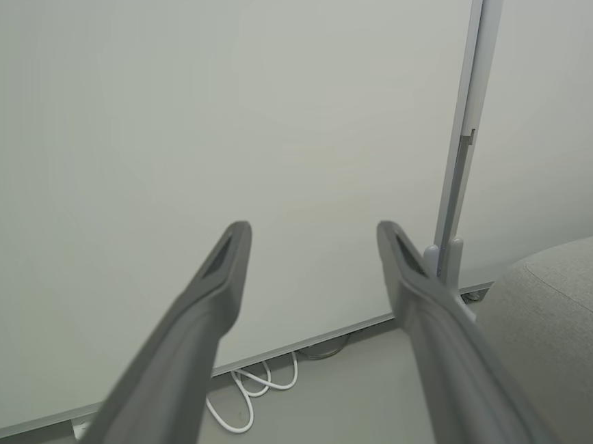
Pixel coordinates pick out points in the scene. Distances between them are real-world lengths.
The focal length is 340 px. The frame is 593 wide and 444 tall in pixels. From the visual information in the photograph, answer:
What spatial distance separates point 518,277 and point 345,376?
1.339ft

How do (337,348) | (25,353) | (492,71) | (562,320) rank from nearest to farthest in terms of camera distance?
(562,320) < (25,353) < (492,71) < (337,348)

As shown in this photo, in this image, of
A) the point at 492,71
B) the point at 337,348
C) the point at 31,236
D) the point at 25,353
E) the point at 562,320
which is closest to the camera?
the point at 562,320

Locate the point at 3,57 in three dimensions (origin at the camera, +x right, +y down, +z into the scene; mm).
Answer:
(-331, -186, 382)

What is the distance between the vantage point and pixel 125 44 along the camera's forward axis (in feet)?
1.356

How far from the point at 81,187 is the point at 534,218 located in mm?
994

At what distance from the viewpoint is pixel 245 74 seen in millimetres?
471

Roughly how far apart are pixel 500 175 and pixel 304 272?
50.6 centimetres

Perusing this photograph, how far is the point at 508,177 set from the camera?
74.4 centimetres

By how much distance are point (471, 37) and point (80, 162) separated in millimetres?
663

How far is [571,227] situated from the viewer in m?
0.920

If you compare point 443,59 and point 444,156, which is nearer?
point 443,59

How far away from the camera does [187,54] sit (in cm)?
43.9

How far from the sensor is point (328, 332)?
0.725m

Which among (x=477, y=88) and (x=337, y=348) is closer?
(x=477, y=88)

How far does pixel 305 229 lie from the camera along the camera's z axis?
0.605 meters

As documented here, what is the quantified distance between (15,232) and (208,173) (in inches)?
10.08

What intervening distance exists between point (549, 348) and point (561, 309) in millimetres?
53

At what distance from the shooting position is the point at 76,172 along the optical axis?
45.3cm

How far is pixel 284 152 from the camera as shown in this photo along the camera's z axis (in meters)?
0.535

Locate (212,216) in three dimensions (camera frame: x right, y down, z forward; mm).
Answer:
(-131, -9, 537)

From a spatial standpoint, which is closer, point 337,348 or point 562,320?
point 562,320

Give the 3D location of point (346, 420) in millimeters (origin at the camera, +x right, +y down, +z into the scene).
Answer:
(93, 370, 630)
